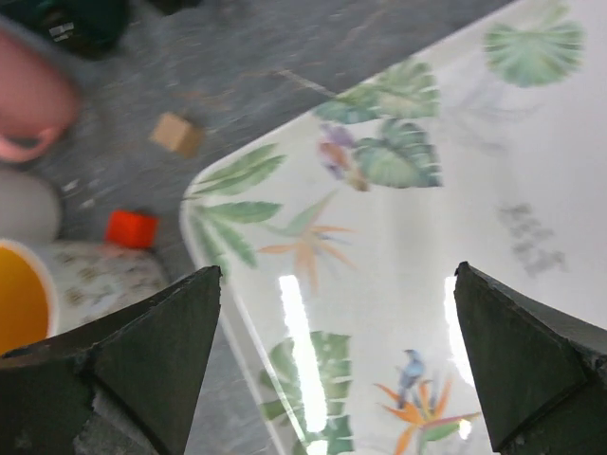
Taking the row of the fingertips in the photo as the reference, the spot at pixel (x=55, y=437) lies below it.
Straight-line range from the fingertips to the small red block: 0.238 metres.
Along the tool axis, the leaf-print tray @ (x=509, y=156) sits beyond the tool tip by 0.151 metres.
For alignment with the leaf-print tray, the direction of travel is right.
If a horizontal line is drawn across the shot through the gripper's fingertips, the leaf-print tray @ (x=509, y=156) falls above it.
